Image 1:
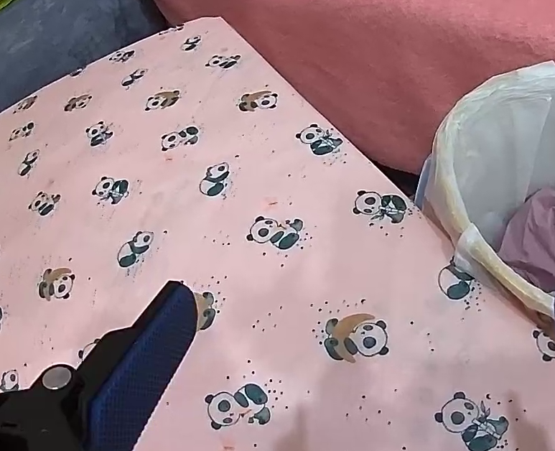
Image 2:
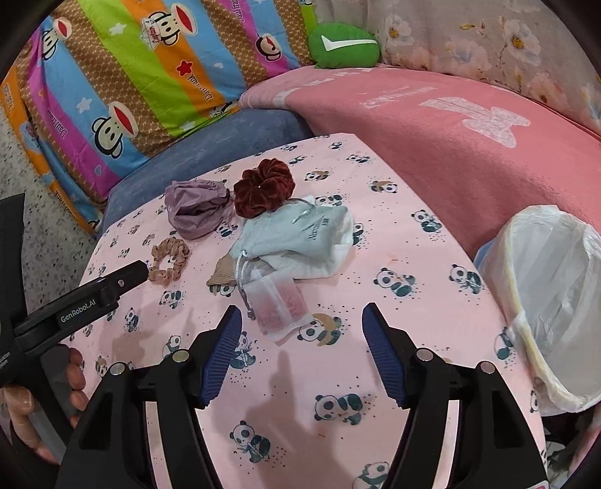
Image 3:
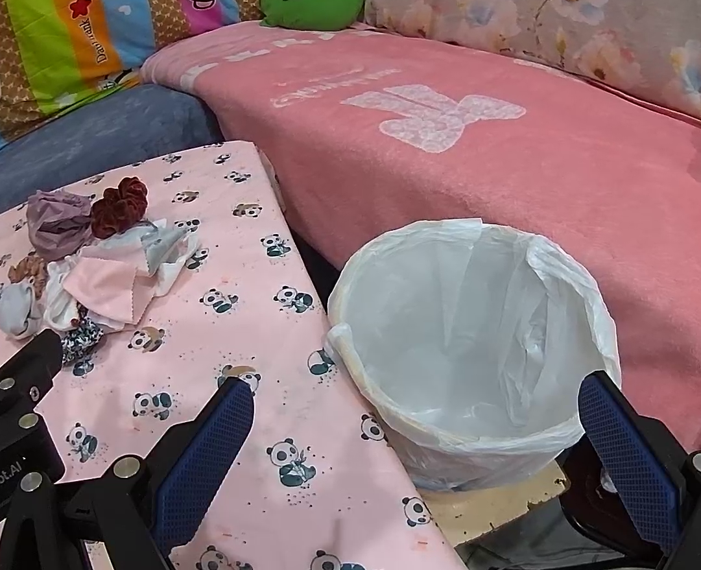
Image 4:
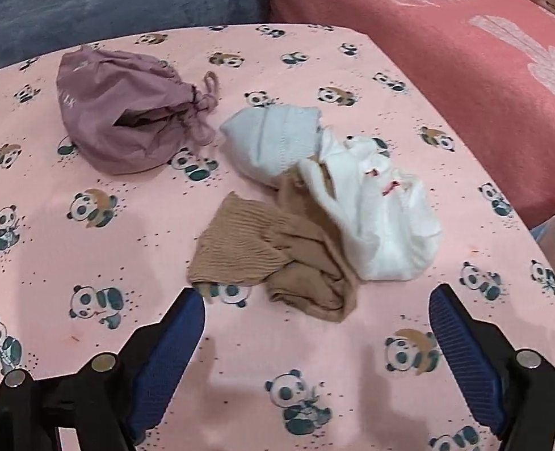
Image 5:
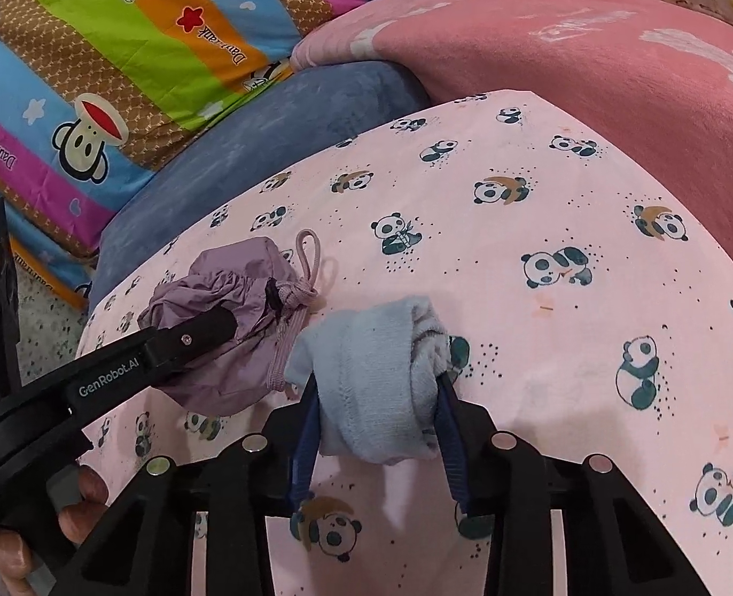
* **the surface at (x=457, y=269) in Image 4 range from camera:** 212 millimetres
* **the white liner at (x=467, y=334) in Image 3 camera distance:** 477 millimetres
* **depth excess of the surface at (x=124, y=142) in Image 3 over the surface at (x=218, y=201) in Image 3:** 241 millimetres
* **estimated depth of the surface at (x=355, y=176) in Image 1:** 302 millimetres
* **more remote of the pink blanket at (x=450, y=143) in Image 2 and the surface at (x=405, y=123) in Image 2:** the surface at (x=405, y=123) in Image 2
